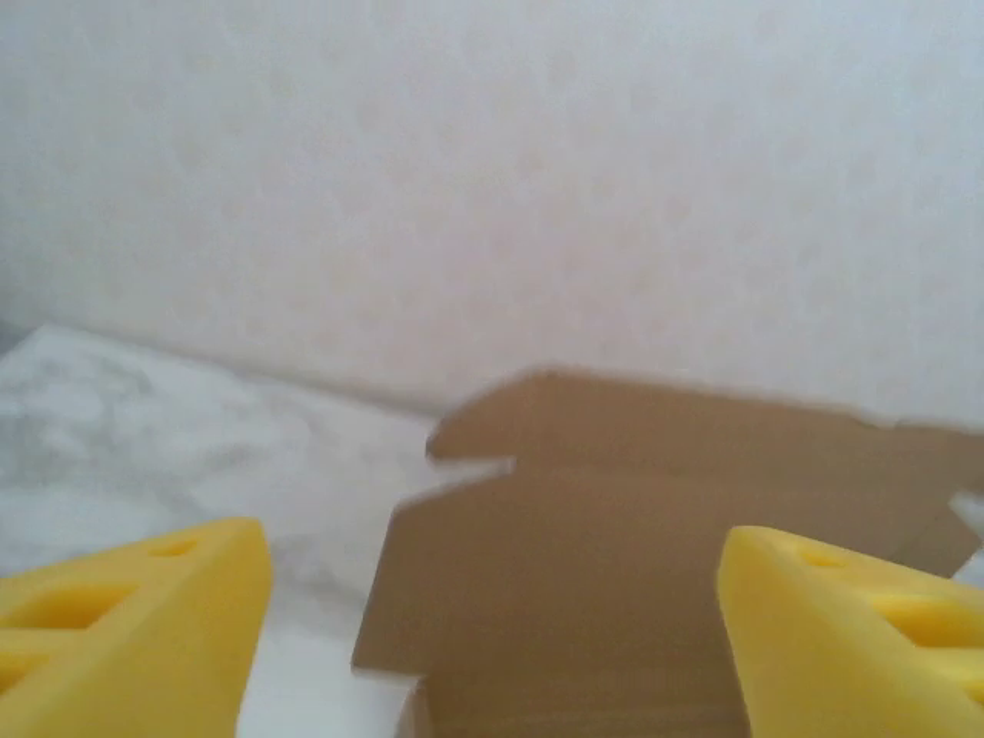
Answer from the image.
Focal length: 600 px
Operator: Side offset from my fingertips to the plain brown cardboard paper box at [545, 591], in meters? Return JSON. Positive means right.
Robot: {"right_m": 0.024}
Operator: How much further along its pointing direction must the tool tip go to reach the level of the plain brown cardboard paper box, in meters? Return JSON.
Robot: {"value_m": 0.136}
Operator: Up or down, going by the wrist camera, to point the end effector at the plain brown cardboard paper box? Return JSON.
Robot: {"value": "down"}
